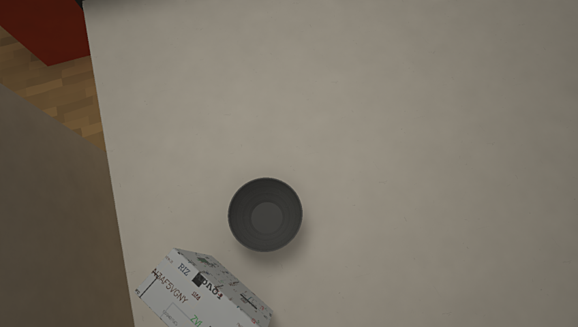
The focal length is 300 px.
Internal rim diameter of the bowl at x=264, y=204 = 0.101 m
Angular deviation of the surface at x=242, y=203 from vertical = 39 deg
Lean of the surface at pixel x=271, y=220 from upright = 90 deg
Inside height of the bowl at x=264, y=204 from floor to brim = 0.036 m
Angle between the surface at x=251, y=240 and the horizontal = 51 deg
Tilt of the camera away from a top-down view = 20 deg
